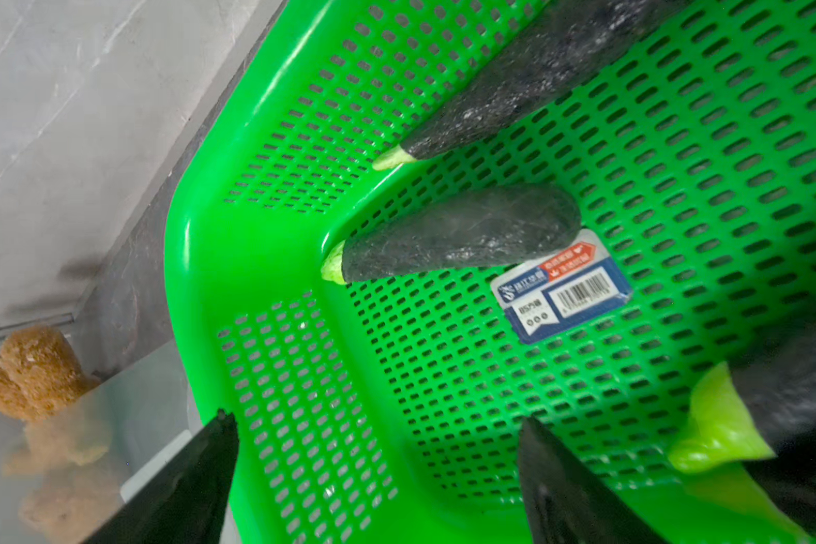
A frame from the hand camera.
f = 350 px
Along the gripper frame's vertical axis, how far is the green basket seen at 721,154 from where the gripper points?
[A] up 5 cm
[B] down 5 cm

[A] up 5 cm

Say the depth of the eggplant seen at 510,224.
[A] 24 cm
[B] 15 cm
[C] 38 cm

[B] 15 cm

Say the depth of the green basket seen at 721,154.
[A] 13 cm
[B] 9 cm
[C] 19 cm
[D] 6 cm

[A] 13 cm

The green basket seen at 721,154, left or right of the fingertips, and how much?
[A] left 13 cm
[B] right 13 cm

[B] right 13 cm

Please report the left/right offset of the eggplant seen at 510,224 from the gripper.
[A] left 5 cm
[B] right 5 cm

[B] right 5 cm

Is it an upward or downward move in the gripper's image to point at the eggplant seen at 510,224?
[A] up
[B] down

[A] up

